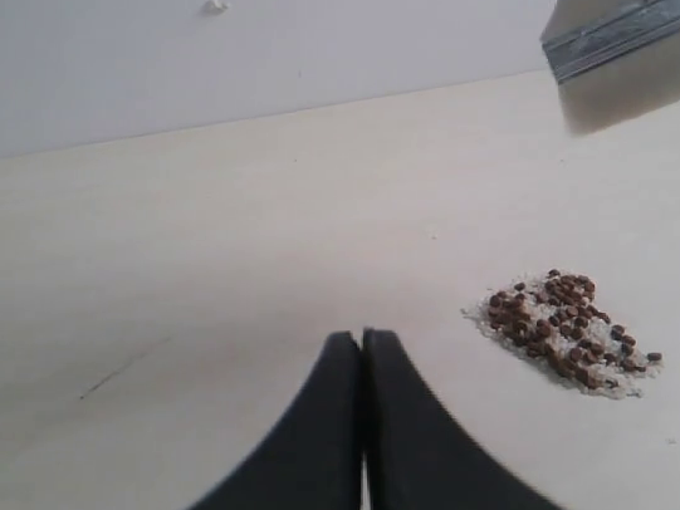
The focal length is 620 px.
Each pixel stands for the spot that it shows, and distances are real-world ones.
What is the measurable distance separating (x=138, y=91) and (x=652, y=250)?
52.7 cm

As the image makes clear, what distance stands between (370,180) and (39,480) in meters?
0.362

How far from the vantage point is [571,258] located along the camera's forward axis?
1.527ft

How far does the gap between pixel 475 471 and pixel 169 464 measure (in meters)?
0.289

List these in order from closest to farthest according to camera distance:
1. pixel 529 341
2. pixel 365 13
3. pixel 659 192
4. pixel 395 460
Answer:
pixel 395 460, pixel 529 341, pixel 659 192, pixel 365 13

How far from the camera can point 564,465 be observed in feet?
1.048

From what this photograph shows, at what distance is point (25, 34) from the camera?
60.1 cm

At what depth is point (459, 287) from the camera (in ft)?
1.448

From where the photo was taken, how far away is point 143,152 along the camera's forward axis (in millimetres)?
652

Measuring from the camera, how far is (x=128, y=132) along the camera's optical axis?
0.689 metres

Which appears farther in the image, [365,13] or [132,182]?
[365,13]

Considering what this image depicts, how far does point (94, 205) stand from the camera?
560 mm

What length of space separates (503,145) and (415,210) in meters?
0.165

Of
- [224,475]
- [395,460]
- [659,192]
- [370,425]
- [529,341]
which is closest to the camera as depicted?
[395,460]

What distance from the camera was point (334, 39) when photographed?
71.0 cm

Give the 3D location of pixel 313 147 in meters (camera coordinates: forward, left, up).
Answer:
(0.648, 0.028, 0.114)

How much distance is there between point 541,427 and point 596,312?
0.105 metres

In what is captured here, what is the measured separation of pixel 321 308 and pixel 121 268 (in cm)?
16.2

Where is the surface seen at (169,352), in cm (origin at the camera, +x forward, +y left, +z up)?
(39.9, 10.7, -6.1)

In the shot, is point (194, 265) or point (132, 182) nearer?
point (194, 265)

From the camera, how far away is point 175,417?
1.164 feet

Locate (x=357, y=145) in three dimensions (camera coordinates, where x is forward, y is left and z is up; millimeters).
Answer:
(650, -19, 117)

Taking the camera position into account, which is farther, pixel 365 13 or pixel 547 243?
pixel 365 13
